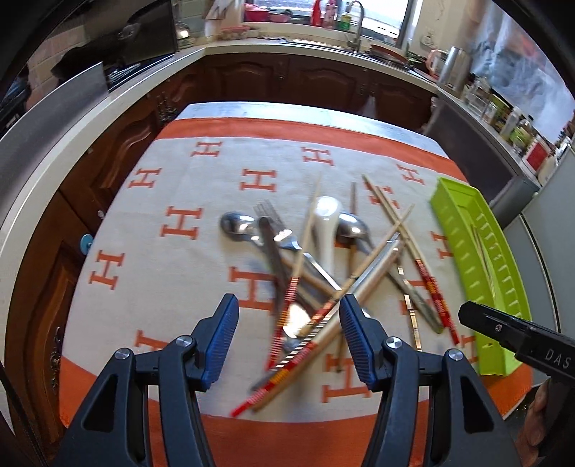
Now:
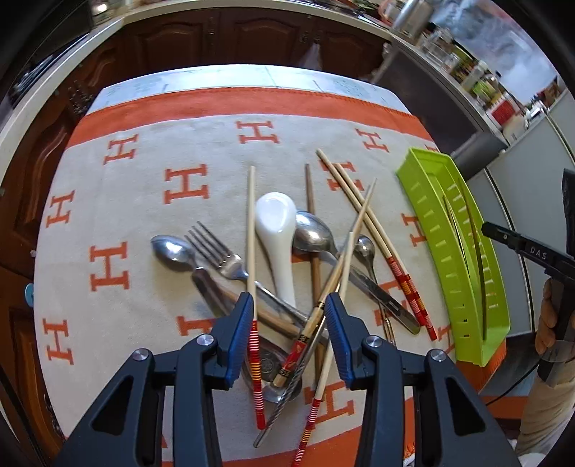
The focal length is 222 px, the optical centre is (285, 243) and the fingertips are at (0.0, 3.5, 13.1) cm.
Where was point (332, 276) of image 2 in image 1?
[365, 261]
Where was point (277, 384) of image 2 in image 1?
[300, 333]
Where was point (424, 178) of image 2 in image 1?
[450, 201]
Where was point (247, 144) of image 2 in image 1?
[308, 162]
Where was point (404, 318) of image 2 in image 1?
[428, 314]
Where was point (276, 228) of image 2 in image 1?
[324, 217]
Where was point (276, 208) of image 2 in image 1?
[326, 204]
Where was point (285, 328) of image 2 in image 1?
[321, 287]
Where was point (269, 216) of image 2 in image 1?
[321, 208]
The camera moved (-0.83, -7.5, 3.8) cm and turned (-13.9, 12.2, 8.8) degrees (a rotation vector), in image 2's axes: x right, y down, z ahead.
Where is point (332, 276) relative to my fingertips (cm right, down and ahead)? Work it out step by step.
Match in image 1: (365, 261)
Lens distortion: small
Corrected for the turn = (365, 261) rotated by (13.9, -12.2, -8.8) degrees = (313, 199)
Shift in y = 199 - 276 = -77 px
Pixels from centre = 199 - 243 = -44 px
Depth = (focal length * move down - pixels from centre * move ahead) / shift = (222 * (-7.5) - (-44) * 3.8) / (-77) = (-1665 - (-167.2)) / (-77) = -1497.8 / (-77) = 19.5 cm
Right of the camera = (x - centre x) * depth / focal length = (332 - 285) * 19.5 / 222 = 4.1 cm
Down from the camera = (y - centre y) * depth / focal length = (276 - 243) * 19.5 / 222 = 2.9 cm
Offset = (right, down, depth) - fingertips = (4.1, 2.9, 19.5) - (0.0, 3.5, 13.1) = (4.1, -0.6, 6.4) cm
If I closed now, would that point be between the fingertips? no
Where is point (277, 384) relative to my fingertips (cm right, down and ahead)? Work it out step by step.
Match in image 1: (300, 333)
Lens distortion: too large to triangulate
Depth ~ 14.2 cm
Right of the camera ~ -0.6 cm
Down from the camera ~ 10.7 cm
Offset = (right, down, depth) - fingertips = (-0.6, 10.7, 14.2) - (0.0, 3.5, 13.1) = (-0.6, 7.2, 1.1) cm
If I closed now, would that point be between the fingertips? no
